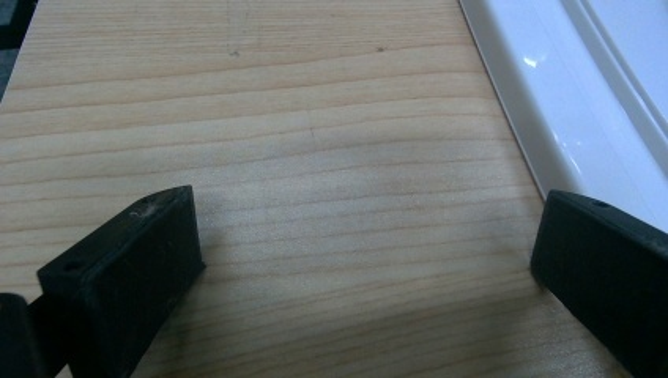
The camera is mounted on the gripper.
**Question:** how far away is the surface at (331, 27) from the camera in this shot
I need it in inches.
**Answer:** 5.3 in.

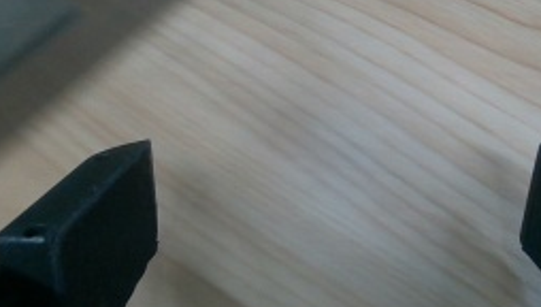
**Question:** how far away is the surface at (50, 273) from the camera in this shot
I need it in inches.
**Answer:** 2.5 in.

